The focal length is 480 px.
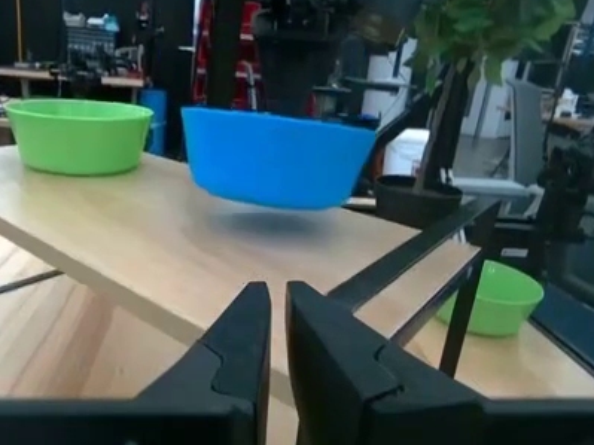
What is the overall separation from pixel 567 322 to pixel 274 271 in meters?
0.464

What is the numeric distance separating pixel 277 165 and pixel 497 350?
1.182ft

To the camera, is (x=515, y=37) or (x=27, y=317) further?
(x=515, y=37)

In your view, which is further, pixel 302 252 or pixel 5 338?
pixel 5 338

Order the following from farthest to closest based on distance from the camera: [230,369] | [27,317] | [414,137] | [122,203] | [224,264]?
[414,137] → [27,317] → [122,203] → [224,264] → [230,369]

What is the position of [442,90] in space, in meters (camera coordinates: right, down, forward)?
(0.193, -0.178, 0.677)

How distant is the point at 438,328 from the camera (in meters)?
0.518

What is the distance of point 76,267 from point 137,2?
3935mm

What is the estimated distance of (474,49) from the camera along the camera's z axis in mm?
601

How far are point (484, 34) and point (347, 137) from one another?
16.24 inches

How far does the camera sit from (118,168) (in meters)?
0.377

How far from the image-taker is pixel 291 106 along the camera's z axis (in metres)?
0.350

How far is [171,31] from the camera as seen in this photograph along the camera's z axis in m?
3.561

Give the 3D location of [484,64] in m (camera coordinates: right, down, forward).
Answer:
(0.227, -0.194, 0.622)

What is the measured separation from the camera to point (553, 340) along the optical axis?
21.26 inches

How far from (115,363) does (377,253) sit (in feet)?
0.846

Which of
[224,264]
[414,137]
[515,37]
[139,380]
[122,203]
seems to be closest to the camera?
[224,264]

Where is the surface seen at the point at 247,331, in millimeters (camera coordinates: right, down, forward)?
(-8, 18, 79)

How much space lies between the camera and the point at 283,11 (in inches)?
12.34

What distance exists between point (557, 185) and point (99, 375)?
0.795 meters

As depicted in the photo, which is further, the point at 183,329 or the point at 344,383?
the point at 183,329

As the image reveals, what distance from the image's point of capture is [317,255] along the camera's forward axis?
26.6cm

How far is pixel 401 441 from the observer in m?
0.053
